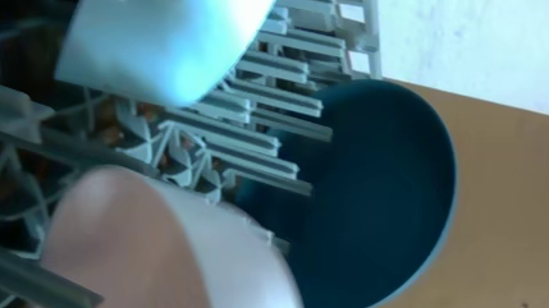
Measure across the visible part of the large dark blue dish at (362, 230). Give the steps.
Physical size ≈ 15.8 cm
Opposite edges: (285, 239), (448, 136)
Size in the image = √((448 − 285)² + (239 − 136)²) = 193 px
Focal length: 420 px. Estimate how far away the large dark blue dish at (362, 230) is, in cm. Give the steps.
Depth = focal length × physical size ÷ size in the image = 420 × 15.8 ÷ 193 = 34.4 cm
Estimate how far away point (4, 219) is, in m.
0.187
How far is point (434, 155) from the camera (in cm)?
30.4
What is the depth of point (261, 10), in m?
0.145
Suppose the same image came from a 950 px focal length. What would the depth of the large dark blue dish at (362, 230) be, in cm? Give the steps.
Depth = focal length × physical size ÷ size in the image = 950 × 15.8 ÷ 193 = 77.8 cm
